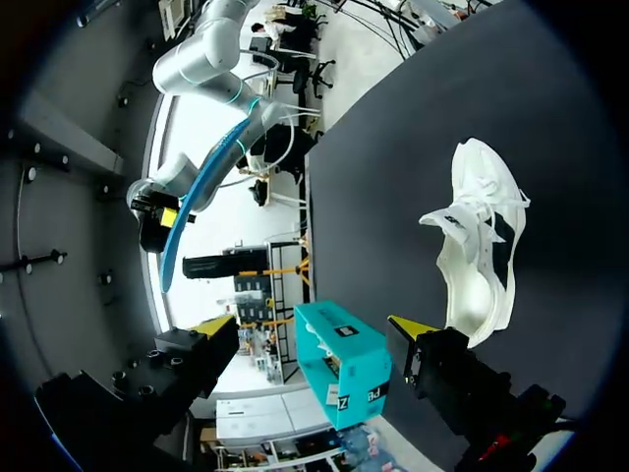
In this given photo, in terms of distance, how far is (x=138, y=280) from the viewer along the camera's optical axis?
7.285ft

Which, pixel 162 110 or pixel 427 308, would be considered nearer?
pixel 427 308

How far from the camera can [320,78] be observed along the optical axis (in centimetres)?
232.6

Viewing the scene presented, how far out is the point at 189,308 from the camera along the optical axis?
9.371ft

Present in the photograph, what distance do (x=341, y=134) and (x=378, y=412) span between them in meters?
0.931

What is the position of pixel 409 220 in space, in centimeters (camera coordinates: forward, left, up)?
(40.8, -20.7, 4.4)

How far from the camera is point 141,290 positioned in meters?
2.239

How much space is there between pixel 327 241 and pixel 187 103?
148.70 inches

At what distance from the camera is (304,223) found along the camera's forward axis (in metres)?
3.423

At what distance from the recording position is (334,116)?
7.424ft

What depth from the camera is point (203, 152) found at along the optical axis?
279.8 centimetres

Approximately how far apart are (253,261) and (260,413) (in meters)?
2.334

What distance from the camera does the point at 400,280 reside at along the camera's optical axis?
0.440 m

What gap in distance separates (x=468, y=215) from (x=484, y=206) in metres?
0.030

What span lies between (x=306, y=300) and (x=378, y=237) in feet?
10.494

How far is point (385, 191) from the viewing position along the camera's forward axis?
47.4 cm

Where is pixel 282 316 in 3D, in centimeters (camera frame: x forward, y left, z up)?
(337.3, 51.2, -128.0)

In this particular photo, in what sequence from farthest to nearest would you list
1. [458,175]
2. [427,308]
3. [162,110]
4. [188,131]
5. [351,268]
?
1. [188,131]
2. [162,110]
3. [351,268]
4. [427,308]
5. [458,175]

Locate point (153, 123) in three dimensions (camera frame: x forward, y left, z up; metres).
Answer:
(2.116, 2.464, 1.831)

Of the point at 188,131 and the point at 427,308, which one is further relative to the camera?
the point at 188,131

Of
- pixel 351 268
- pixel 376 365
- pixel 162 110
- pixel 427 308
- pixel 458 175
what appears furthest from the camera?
pixel 162 110

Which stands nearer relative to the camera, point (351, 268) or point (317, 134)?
point (351, 268)

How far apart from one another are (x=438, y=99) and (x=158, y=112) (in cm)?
367.6
